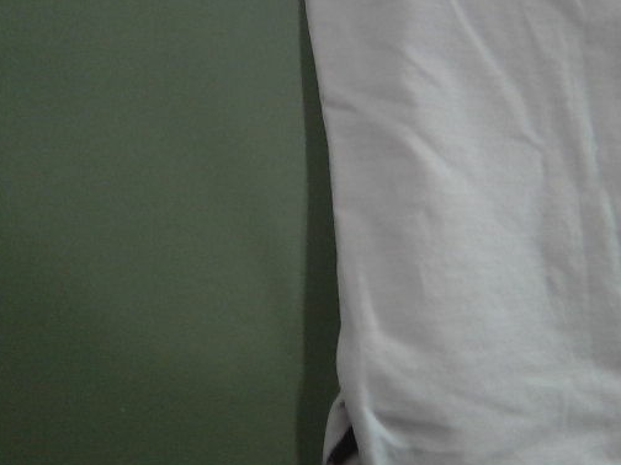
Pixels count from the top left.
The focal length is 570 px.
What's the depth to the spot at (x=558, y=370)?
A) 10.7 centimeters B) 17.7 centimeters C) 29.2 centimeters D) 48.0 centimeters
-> B)
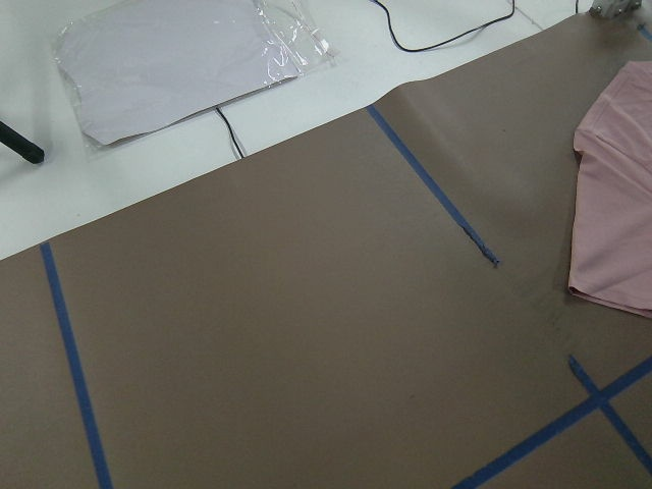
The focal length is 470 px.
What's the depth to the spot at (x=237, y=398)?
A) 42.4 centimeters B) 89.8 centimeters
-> A)
